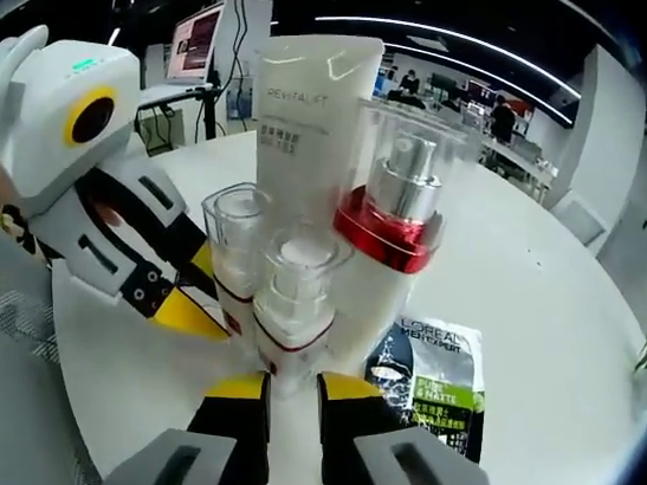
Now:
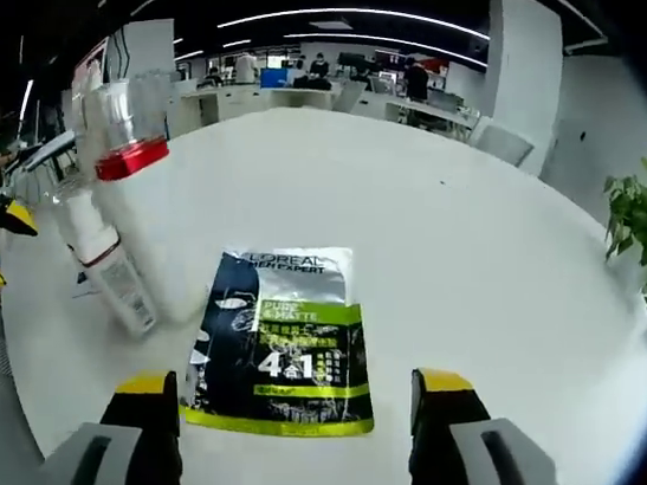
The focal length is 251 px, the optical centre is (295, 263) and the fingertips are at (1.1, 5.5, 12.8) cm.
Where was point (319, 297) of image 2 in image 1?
[457, 379]
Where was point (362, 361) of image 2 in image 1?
[478, 444]
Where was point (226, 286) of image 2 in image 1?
[381, 353]
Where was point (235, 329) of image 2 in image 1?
[390, 404]
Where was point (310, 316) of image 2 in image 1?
[451, 399]
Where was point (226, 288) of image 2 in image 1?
[381, 354]
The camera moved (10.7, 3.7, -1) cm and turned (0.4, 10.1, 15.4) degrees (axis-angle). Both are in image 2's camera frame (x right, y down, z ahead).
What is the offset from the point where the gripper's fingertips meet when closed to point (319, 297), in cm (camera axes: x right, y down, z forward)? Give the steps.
Same point in image 1: (457, 379)
Lens distortion: too large to triangulate
Estimated depth ≈ 19.0 cm
Right of the camera = (x − centre x) × depth / focal length = (319 − 295) × 19.0 / 251 = 1.8 cm
Down from the camera = (y − centre y) × depth / focal length = (297 − 263) × 19.0 / 251 = 2.6 cm
From the fingertips = (right, down, depth) − fingertips = (1.8, 2.6, 19.0) − (1.1, 5.5, 12.8) = (0.7, -2.9, 6.2) cm
If I closed now, would that point be between the fingertips? no
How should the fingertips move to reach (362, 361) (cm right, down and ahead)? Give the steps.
Same point in image 1: (478, 444)
Lens distortion: too large to triangulate
Estimated depth ≈ 15.1 cm
Right of the camera ≈ 4.3 cm
Down from the camera ≈ 6.4 cm
From the fingertips = (right, down, depth) − fingertips = (4.3, 6.4, 15.1) − (1.1, 5.5, 12.8) = (3.2, 0.9, 2.3) cm
If I closed now, would that point be between the fingertips? no
